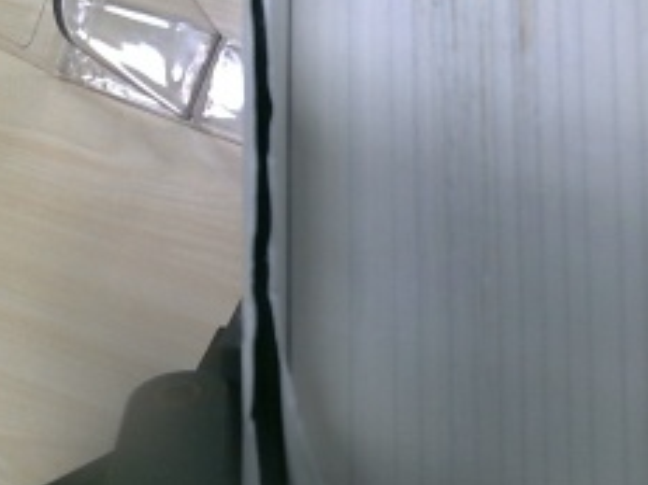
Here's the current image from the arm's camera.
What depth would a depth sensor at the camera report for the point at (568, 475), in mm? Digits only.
62
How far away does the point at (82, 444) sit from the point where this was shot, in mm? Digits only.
318
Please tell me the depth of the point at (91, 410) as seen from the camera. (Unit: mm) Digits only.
318
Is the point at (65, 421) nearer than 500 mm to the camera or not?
Yes
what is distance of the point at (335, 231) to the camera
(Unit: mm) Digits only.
67
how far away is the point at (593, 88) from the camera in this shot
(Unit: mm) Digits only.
62
